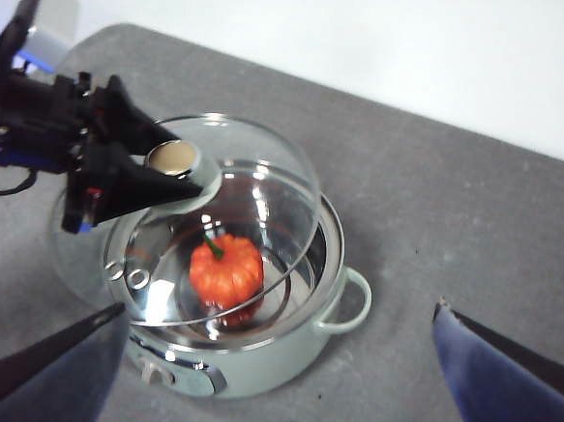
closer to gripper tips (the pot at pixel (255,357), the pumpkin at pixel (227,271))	The pot.
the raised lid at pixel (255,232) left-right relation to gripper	Left.
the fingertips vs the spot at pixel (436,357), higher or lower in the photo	Higher.
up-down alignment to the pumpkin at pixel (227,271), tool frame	The gripper should go 5 inches down.
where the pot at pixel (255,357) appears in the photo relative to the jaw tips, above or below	Below.
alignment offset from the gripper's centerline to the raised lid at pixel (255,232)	Left: 1 inch / down: 5 inches.
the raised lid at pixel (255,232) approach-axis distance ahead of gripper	15 inches.
